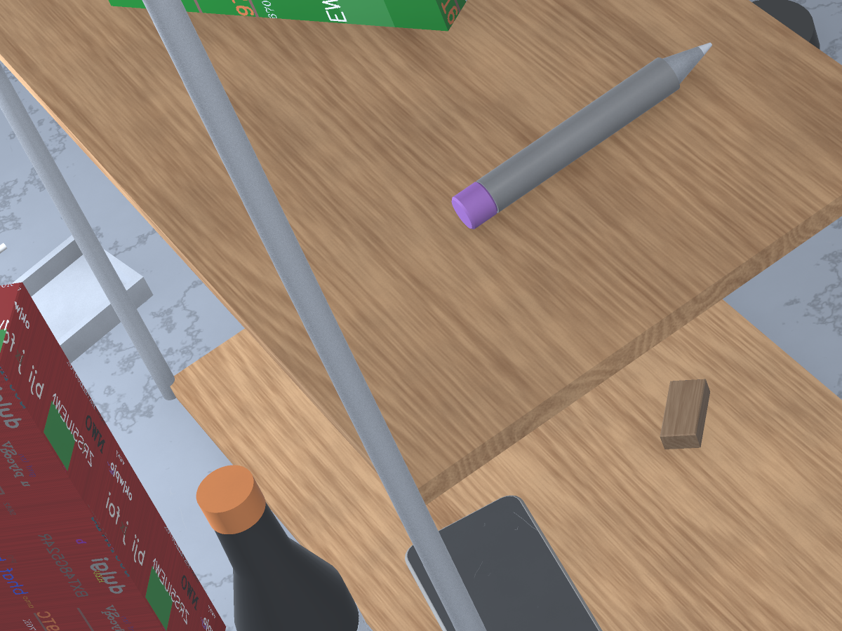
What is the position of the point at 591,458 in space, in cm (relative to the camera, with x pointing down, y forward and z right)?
(8.2, 157.6, 9.9)

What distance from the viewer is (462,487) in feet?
5.22

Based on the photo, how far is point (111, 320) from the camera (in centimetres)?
179.9

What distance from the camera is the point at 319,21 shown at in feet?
4.60

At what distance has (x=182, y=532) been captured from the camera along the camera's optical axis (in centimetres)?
165.3

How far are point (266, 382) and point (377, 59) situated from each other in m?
0.39

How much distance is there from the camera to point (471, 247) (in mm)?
1250

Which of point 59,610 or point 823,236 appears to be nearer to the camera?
point 59,610

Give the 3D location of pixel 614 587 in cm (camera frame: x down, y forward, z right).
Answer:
(15.0, 150.5, 10.6)

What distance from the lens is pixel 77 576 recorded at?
1.47m

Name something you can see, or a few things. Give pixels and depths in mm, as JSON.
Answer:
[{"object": "marker", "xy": [574, 137], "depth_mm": 1257}]

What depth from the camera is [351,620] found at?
1.40m

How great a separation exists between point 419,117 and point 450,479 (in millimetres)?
233

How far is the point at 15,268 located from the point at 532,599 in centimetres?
53.8

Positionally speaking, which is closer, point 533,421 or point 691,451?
point 533,421

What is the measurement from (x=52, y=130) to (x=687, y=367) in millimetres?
586

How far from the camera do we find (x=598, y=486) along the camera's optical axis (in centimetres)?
155.9

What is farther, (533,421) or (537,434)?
(537,434)
